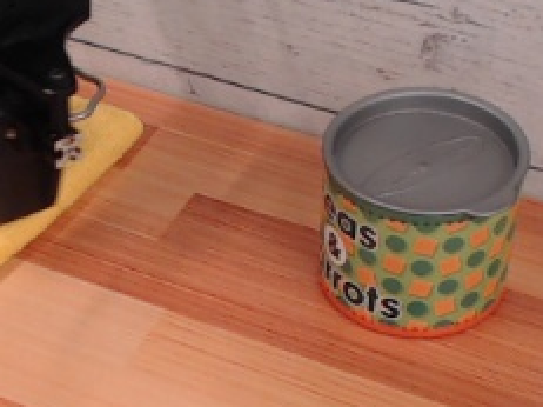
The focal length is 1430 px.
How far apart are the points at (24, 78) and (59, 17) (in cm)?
3.8
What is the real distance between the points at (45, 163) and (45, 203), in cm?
1.6
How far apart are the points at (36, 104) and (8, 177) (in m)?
0.027
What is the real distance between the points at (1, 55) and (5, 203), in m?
0.053
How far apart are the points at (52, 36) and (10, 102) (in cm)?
2.6
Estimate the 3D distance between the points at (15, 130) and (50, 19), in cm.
4.0
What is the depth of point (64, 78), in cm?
44.0
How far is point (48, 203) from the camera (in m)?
0.499
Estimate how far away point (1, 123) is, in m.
0.457
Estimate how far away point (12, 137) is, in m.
0.462
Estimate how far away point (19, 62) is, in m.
0.448
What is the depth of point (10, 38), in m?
0.460
